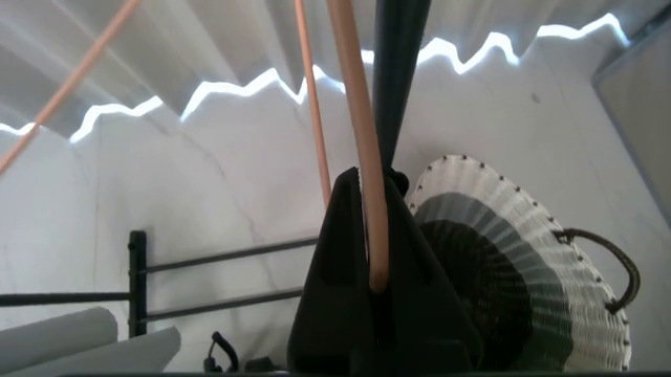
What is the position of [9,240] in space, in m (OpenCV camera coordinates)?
(-1.080, 0.176, 1.098)

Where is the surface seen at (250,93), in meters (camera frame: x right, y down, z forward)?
(-0.298, -0.333, 1.189)

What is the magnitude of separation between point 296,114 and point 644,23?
113.6 cm

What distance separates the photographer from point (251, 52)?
1041mm

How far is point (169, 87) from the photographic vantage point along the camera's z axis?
42.26 inches

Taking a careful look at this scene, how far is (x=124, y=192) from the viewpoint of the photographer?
112.7 centimetres

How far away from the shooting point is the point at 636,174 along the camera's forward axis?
1.06 m

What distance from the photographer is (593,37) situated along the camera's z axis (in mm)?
1168

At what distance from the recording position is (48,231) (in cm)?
110.1

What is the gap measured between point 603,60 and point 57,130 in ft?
6.26

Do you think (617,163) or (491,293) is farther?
(617,163)

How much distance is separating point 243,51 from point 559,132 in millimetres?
1052

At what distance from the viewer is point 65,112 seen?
111.8 centimetres

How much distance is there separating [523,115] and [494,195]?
0.58 m

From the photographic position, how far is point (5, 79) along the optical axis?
3.081ft

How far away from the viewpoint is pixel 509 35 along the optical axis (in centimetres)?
109.6

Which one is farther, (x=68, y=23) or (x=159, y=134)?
(x=159, y=134)

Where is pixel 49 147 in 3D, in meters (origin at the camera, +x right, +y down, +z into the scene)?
(-1.017, -0.144, 1.181)

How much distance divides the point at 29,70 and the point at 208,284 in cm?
80.7

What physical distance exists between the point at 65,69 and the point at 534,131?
4.792 feet

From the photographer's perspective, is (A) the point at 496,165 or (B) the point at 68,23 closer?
(B) the point at 68,23
